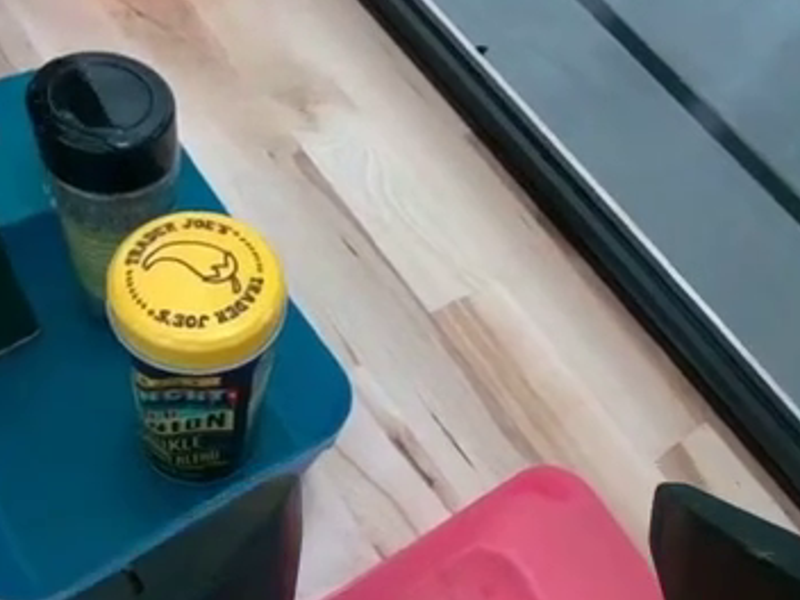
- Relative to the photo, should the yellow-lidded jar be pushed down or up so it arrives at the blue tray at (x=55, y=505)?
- down
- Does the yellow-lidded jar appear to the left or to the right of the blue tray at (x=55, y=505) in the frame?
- right
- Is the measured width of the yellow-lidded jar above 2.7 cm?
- yep
